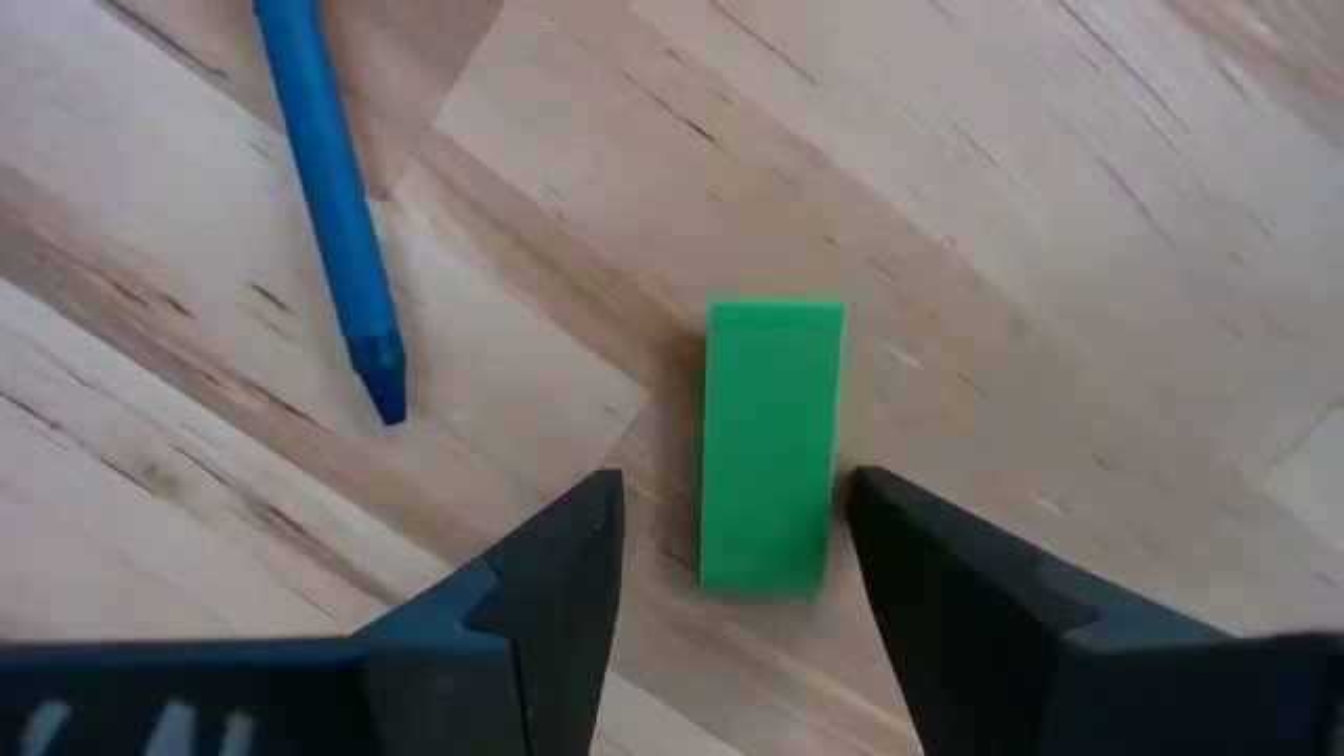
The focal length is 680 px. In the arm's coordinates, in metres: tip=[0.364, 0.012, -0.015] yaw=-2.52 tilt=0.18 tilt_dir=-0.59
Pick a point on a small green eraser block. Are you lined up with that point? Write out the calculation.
Small green eraser block: pixel (778, 339)
Where the gripper would land: (752, 495)
Gap right in the picture: about 0.002 m
Gap up in the picture: about 0.027 m
Picture right, in the arm's axes = (cos(yaw), sin(yaw)) = (cos(-2.52), sin(-2.52)) = (-0.813, -0.582)
Picture up, in the arm's axes = (-sin(yaw), cos(yaw)) = (0.582, -0.813)
Move = gap right * picture right + gap up * picture up = 0.002 * (-0.813, -0.582) + 0.027 * (0.582, -0.813) = (0.014, -0.023) m
New position = tip + move = (0.364, 0.012) + (0.014, -0.023) = (0.378, -0.011) m
Distance to move = sqrt(0.014^2 + (-0.023)^2) = 0.027 m
Lined up (within 0.02 m)? 0.027 >= 0.02, so no
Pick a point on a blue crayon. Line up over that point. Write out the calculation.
Blue crayon: pixel (324, 127)
Where the gripper would land: (752, 495)
Gap right in the picture: about -0.057 m
Gap up in the picture: about 0.054 m
Picture right, in the arm's axes = (cos(yaw), sin(yaw)) = (cos(-2.52), sin(-2.52)) = (-0.813, -0.582)
Picture up, in the arm's axes = (-sin(yaw), cos(yaw)) = (0.582, -0.813)
Move = gap right * picture right + gap up * picture up = -0.057 * (-0.813, -0.582) + 0.054 * (0.582, -0.813) = (0.078, -0.011) m
New position = tip + move = (0.364, 0.012) + (0.078, -0.011) = (0.442, 0.001) m
Distance to move = sqrt(0.078^2 + (-0.011)^2) = 0.079 m
Lined up before moving (within 0.02 m)? 0.079 >= 0.02, so no
